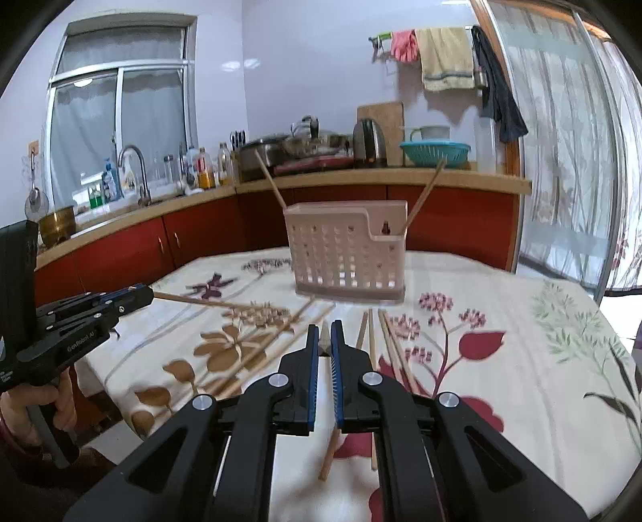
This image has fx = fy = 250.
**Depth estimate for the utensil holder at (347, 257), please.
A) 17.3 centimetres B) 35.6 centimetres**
B) 35.6 centimetres

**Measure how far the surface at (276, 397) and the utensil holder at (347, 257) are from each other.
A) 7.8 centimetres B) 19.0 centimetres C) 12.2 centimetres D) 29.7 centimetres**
D) 29.7 centimetres

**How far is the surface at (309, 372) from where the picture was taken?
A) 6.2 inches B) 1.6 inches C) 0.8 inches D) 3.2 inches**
D) 3.2 inches

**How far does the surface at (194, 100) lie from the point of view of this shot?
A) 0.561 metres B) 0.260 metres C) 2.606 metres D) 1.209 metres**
D) 1.209 metres

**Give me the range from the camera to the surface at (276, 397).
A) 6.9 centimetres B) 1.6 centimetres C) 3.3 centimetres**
A) 6.9 centimetres

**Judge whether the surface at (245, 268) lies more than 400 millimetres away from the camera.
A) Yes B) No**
A) Yes

